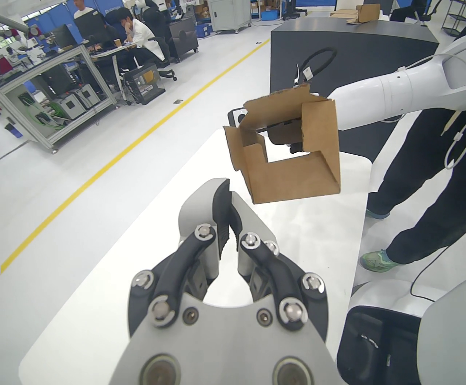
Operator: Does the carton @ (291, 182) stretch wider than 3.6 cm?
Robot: Yes
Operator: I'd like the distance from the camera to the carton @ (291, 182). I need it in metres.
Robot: 0.16 m
